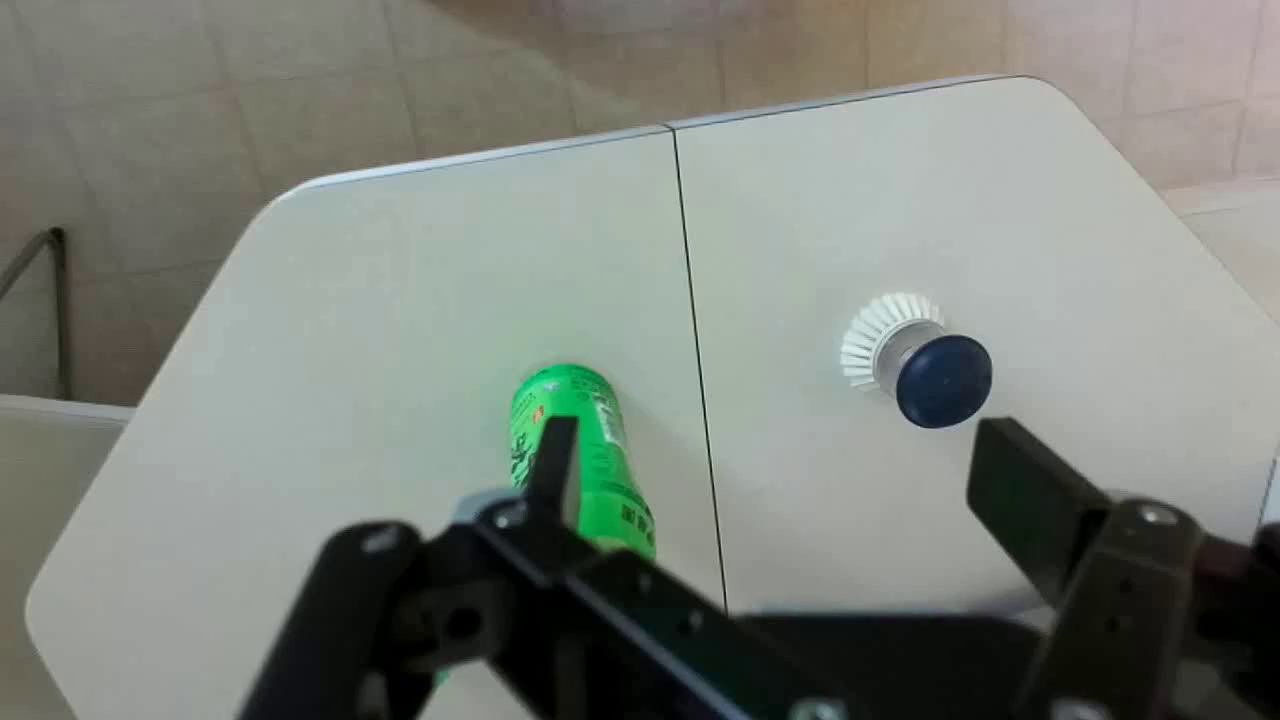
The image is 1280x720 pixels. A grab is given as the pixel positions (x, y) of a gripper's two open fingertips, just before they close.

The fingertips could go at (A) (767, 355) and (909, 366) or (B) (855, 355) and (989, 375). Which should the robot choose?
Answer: B

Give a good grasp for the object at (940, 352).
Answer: [[879, 417], [969, 314]]

